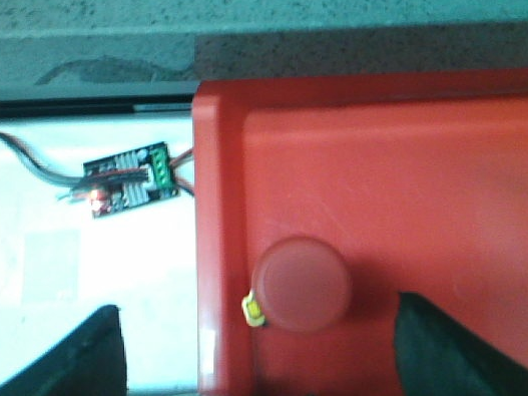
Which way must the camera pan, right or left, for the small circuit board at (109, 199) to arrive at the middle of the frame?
Left
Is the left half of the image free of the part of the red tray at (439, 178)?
Yes
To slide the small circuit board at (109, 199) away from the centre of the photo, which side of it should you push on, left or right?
Right
